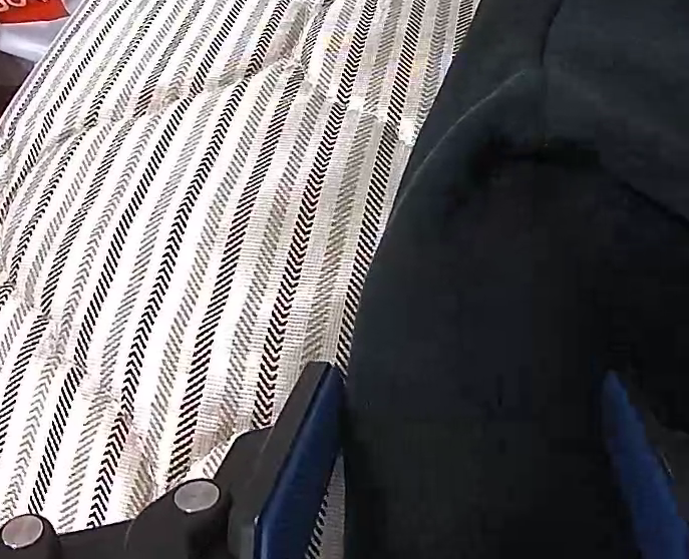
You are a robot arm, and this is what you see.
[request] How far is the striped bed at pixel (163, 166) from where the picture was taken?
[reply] 15.4 cm.
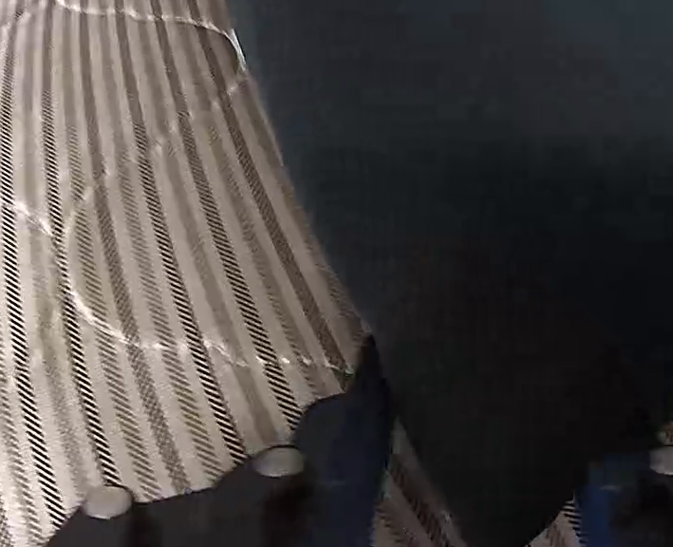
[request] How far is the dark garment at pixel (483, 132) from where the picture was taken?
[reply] 11.3 cm.
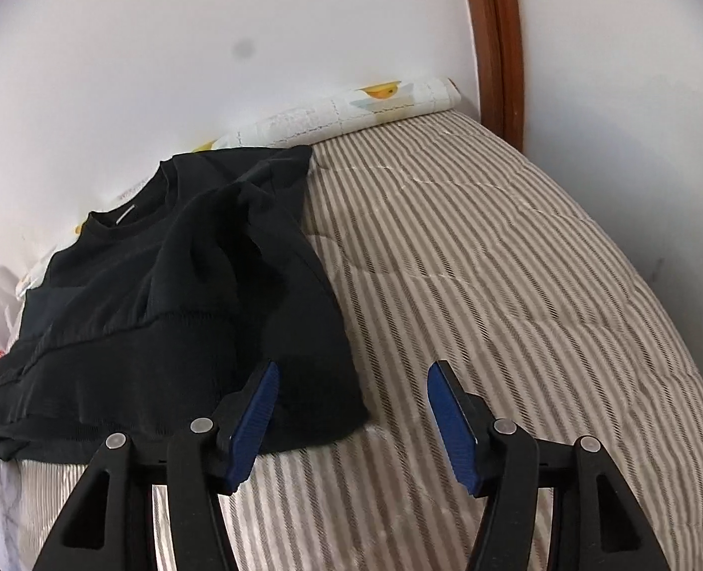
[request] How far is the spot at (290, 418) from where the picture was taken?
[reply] 13.4 cm.
